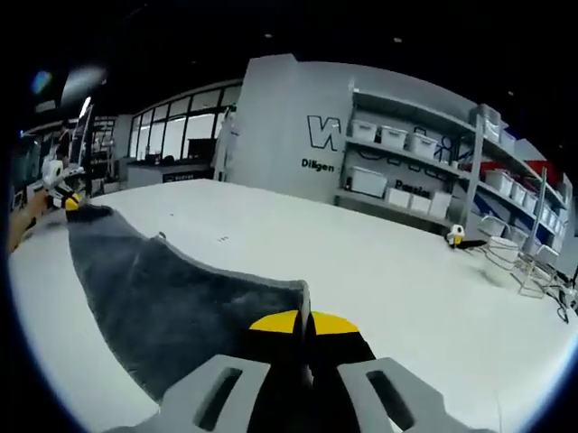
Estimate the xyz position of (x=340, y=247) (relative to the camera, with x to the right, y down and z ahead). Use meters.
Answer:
(0.095, 0.053, 0.434)

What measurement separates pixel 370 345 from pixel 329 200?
244.5 cm

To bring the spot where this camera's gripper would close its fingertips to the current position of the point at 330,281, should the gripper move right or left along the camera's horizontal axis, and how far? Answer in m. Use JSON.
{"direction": "right", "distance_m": 0.040}

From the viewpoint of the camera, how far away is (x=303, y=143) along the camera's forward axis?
8.126 feet

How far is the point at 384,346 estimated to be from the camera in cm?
17.3

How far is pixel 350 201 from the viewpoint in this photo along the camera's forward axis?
235.6 centimetres

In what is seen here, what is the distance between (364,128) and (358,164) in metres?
0.597

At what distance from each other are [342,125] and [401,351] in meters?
2.605

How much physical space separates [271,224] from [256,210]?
0.123 meters

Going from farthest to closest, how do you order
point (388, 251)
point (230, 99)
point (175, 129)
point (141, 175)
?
point (175, 129)
point (230, 99)
point (141, 175)
point (388, 251)

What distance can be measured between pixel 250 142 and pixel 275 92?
2.824 feet

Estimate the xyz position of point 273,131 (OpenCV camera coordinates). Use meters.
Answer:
(-0.368, -1.330, 2.470)

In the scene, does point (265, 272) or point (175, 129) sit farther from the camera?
point (175, 129)

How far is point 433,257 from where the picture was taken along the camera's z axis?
0.462m

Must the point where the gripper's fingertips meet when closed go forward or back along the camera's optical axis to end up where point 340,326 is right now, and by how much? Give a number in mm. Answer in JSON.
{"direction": "back", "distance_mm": 40}

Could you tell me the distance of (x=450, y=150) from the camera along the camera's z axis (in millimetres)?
1864

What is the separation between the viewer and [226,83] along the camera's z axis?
2854mm

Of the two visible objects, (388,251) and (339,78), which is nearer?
(388,251)

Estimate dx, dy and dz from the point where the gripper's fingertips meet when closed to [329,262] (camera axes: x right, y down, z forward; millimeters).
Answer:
(46, 16, 232)

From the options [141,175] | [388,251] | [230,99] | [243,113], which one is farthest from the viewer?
[230,99]

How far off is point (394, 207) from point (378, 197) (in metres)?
0.269

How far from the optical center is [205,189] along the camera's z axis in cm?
78.3

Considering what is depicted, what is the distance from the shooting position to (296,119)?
240.0 cm

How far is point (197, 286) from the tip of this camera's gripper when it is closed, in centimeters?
14.4

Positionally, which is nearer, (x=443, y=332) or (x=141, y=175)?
(x=443, y=332)

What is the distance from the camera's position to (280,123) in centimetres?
241.6

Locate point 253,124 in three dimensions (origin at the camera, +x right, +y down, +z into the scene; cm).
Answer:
(-67.4, -148.6, 248.2)
